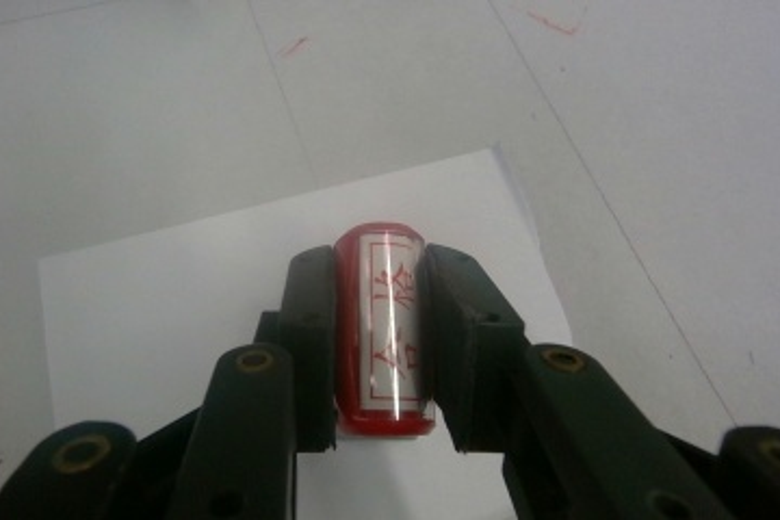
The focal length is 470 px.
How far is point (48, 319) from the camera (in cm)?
13.5
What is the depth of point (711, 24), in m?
0.190
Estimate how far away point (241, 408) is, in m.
0.060
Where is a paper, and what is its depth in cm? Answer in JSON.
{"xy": [154, 297], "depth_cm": 13.9}
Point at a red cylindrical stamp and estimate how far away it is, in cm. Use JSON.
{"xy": [384, 384], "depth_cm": 8.4}
